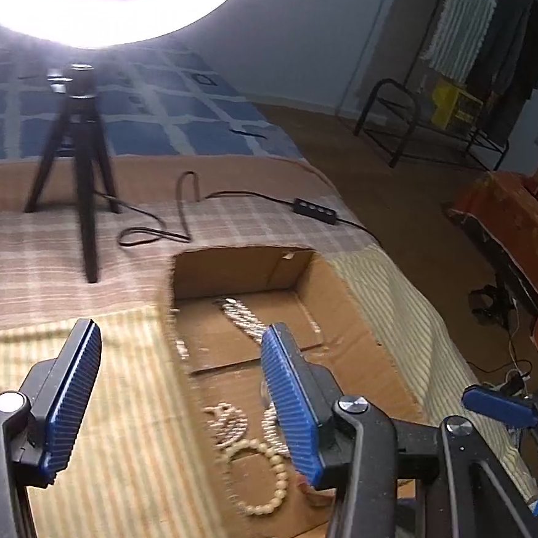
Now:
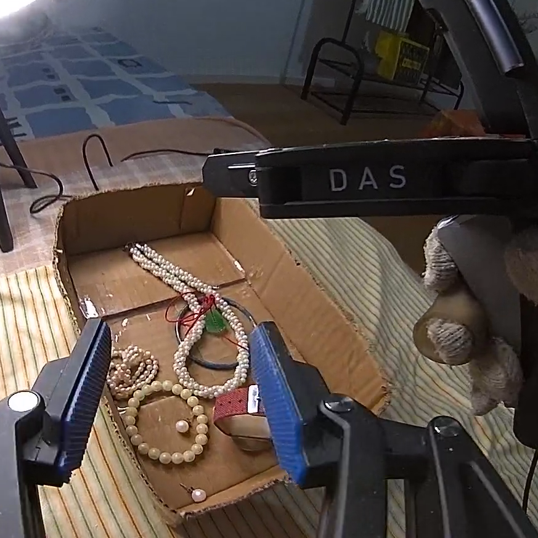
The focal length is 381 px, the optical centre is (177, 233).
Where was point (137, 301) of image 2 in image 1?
[229, 357]
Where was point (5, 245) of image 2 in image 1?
[91, 276]
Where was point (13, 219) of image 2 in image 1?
[99, 247]
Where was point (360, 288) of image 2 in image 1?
[414, 362]
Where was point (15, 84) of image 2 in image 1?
hidden
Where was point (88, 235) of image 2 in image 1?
[185, 284]
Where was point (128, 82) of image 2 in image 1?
[204, 103]
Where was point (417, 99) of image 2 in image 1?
[462, 150]
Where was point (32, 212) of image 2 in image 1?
[122, 244]
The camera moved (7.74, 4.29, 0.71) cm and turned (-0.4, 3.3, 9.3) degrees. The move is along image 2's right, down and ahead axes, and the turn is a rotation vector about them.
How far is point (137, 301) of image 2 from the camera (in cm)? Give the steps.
In image 1: (229, 357)
Lens distortion: too large to triangulate
Depth by eye ≈ 31.5 cm
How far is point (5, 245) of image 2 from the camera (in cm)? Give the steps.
In image 1: (91, 276)
Lens distortion: too large to triangulate
Depth by eye ≈ 35.7 cm
